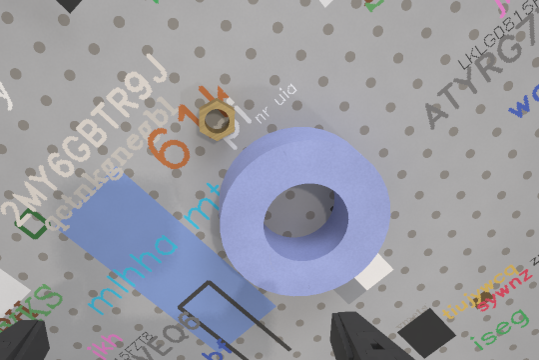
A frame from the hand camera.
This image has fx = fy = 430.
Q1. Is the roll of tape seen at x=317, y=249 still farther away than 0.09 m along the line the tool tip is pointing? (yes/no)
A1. no

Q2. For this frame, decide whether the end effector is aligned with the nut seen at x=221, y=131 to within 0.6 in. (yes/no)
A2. no

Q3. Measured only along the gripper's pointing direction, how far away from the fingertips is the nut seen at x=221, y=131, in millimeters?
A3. about 71 mm

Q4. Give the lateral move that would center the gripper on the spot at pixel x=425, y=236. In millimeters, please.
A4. right by 95 mm

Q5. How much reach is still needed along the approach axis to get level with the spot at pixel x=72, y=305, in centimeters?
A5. about 7 cm

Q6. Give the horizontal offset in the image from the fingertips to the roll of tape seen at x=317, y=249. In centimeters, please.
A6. right by 4 cm

